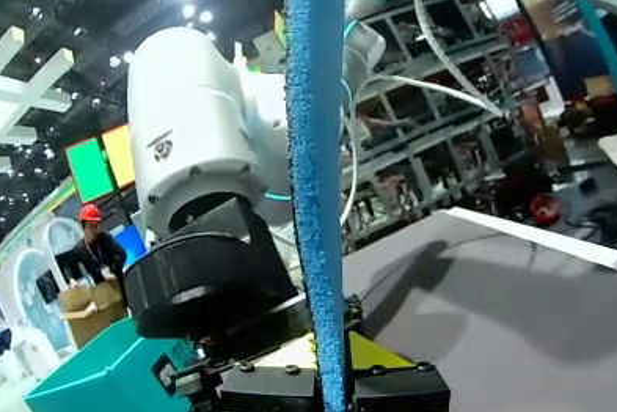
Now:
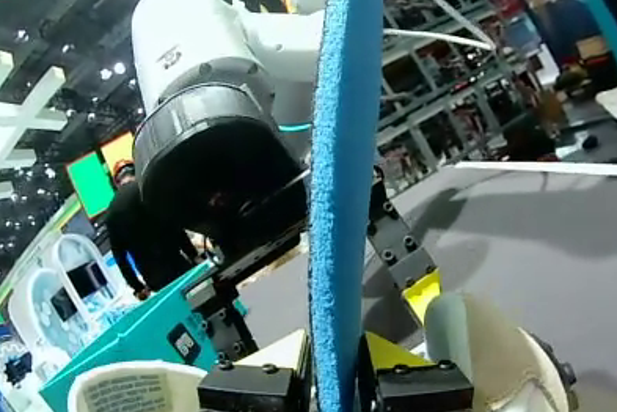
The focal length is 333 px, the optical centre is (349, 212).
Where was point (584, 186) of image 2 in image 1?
[570, 271]
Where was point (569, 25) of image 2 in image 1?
[579, 61]
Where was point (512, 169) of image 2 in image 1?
[503, 230]
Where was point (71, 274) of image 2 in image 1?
[59, 258]
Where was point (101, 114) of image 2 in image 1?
[106, 100]
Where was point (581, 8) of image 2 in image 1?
[593, 44]
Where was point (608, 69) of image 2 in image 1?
[613, 113]
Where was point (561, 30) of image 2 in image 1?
[570, 65]
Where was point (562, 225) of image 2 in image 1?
[541, 315]
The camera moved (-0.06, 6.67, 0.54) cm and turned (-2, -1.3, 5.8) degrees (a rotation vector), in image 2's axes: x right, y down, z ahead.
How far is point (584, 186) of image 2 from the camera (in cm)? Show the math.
In image 1: (570, 271)
Lens distortion: too large to triangulate
Depth by eye ≈ 34.1 cm
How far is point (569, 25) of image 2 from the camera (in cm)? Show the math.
In image 1: (579, 61)
Lens distortion: too large to triangulate
Depth by eye ≈ 348.6 cm
